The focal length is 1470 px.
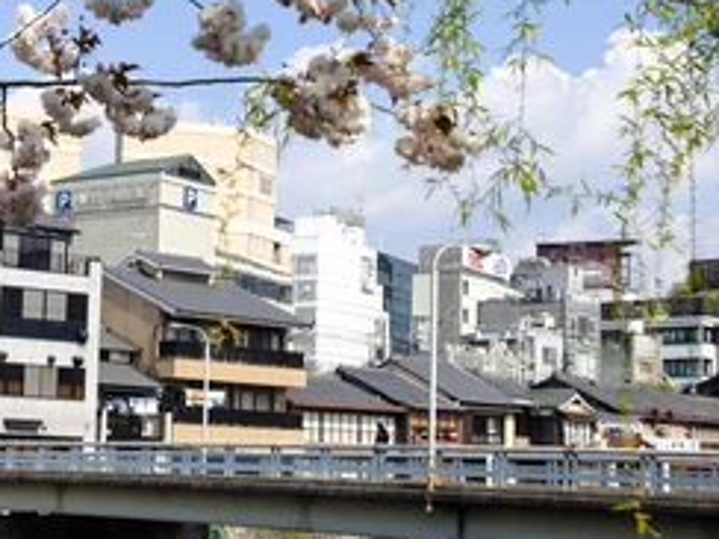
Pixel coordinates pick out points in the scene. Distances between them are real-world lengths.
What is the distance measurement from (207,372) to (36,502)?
23.1 m

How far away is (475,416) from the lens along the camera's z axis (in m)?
71.9

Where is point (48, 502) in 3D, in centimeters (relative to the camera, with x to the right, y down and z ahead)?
(-769, 579, 3588)

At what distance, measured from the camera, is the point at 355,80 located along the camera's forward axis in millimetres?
5958

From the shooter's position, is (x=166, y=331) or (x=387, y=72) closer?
(x=387, y=72)

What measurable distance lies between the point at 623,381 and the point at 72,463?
97.3ft

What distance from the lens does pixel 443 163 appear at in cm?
641

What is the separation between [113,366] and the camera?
196 ft

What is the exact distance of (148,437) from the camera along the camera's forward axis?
196 ft

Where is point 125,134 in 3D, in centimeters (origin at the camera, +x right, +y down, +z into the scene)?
(-110, -64, 684)

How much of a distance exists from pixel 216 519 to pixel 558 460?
8.73 m

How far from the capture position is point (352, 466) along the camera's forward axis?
3113 centimetres

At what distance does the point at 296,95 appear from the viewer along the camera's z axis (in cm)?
588

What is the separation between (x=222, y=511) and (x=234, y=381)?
3055cm

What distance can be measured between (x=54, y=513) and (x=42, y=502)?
416 millimetres

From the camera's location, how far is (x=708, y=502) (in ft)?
73.5

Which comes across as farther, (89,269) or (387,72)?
(89,269)

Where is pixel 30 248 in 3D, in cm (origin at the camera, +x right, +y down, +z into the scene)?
(-1218, -77, 5374)

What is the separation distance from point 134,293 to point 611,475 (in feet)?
132

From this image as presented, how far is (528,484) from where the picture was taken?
88.3 feet
